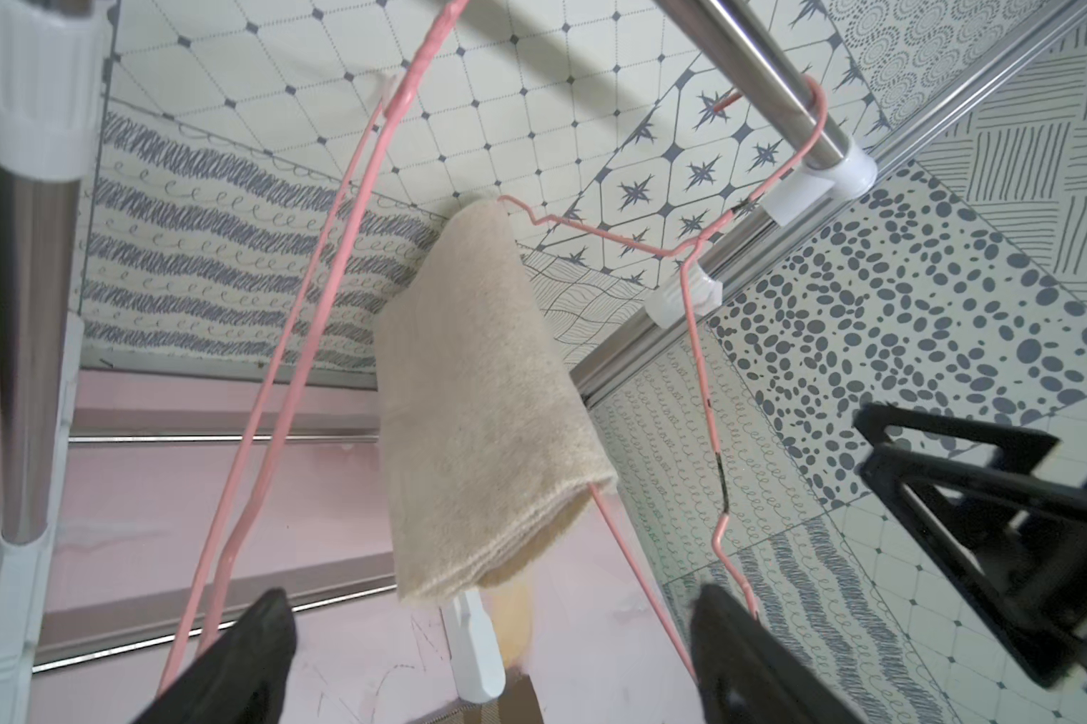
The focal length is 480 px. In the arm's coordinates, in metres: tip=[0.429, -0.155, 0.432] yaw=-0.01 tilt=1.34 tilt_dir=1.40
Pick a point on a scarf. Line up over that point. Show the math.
Scarf: pixel (477, 405)
Where the gripper would land: below the image
Gap right in the image ≈ 0.091 m
Gap up in the image ≈ 0.207 m
Image right, in the arm's axes = (cos(yaw), sin(yaw)) = (cos(-0.01), sin(-0.01)) = (1.000, -0.010)
Image up, in the arm's axes = (-sin(yaw), cos(yaw)) = (0.010, 1.000)
Move = gap right × image right + gap up × image up = 0.091 × (1.000, -0.010) + 0.207 × (0.010, 1.000) = (0.093, 0.206) m
Goal = tip + move = (0.429, -0.155) + (0.093, 0.206) = (0.522, 0.051) m
Distance to move = √(0.093² + 0.206²) = 0.226 m
Lined up to begin with (within 0.02 m)? 0.226 ≥ 0.02, so no
